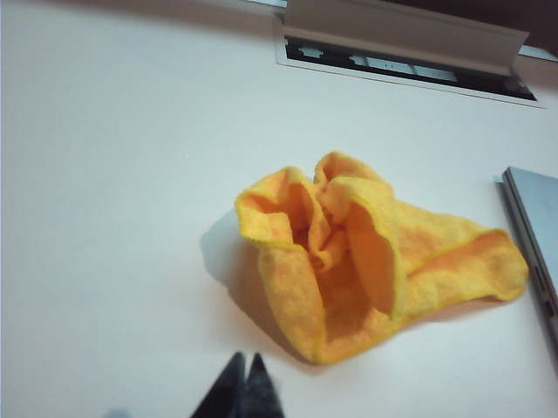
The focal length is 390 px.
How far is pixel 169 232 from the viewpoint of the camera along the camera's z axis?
30.3 centimetres

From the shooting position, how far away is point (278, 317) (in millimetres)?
253

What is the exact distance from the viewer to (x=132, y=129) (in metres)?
0.366

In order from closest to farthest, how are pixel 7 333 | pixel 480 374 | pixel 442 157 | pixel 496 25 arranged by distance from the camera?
1. pixel 7 333
2. pixel 480 374
3. pixel 442 157
4. pixel 496 25

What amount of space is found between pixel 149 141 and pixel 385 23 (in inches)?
15.71

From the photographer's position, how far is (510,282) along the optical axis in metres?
0.332

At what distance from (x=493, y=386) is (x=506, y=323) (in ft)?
0.191

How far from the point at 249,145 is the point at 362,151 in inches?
4.74

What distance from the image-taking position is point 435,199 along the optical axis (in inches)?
15.52

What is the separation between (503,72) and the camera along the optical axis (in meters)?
0.628

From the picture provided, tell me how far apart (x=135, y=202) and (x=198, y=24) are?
30.8 centimetres

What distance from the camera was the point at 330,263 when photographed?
10.64 inches

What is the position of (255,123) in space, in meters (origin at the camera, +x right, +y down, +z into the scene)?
(-0.032, -0.090, 0.410)

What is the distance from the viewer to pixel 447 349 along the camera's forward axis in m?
0.290

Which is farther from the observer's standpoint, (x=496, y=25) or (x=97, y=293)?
(x=496, y=25)

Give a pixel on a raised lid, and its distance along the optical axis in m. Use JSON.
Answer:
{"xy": [401, 39], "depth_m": 0.591}

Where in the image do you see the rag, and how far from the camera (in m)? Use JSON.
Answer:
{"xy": [366, 252], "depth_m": 0.265}

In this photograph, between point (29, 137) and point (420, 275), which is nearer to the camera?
point (420, 275)

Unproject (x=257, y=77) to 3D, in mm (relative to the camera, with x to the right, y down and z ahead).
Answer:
(-34, -157, 466)
